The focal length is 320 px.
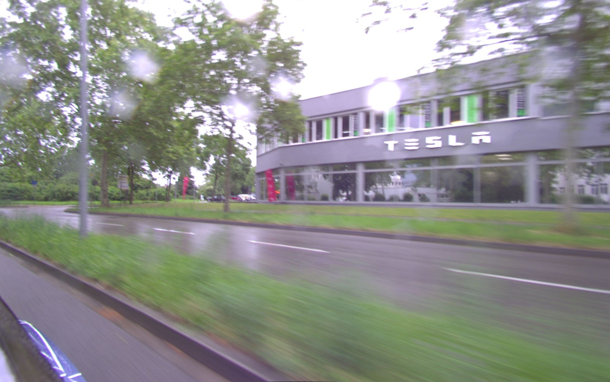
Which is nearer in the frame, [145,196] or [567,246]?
[567,246]

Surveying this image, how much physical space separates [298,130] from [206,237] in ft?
26.3

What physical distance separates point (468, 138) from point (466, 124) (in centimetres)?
95

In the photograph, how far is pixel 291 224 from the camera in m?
13.1

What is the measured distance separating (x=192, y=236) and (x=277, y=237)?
3216 millimetres

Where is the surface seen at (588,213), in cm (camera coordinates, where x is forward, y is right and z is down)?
(1436, 1306, 105)

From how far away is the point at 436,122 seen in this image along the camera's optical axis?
65.8 ft

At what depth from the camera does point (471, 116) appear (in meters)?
18.8

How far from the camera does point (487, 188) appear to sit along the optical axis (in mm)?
18308

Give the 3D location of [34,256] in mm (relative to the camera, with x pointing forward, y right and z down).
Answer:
(7213, -6041, 1471)

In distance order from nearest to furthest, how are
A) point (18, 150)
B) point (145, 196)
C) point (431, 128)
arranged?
point (431, 128) → point (18, 150) → point (145, 196)

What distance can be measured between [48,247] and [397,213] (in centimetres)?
1607

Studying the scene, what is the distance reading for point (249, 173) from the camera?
1927 inches

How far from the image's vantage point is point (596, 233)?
27.4ft

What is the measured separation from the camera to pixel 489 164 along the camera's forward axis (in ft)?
59.9

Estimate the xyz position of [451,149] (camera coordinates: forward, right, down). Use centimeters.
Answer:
(1919, 917, -237)

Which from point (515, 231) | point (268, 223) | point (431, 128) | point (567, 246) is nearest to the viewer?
point (567, 246)

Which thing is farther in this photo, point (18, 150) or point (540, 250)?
point (18, 150)

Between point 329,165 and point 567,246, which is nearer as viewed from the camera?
point 567,246

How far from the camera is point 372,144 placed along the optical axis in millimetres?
22215

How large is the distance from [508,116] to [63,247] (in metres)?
20.7

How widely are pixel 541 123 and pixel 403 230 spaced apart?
1231 centimetres

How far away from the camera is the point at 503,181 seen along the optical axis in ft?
58.4
